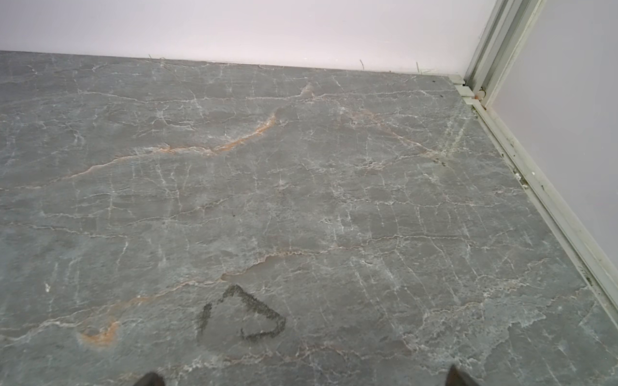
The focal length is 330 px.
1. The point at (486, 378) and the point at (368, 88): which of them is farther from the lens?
The point at (368, 88)
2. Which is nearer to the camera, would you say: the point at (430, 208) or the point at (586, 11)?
The point at (430, 208)
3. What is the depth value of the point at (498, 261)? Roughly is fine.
Around 9 inches
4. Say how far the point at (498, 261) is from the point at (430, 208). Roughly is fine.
Around 2 inches
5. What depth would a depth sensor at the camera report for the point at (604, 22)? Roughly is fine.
Around 12 inches
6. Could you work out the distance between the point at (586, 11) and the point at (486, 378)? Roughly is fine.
Around 14 inches
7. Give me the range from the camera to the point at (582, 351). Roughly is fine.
Around 8 inches
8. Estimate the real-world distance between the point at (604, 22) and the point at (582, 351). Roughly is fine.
Around 11 inches
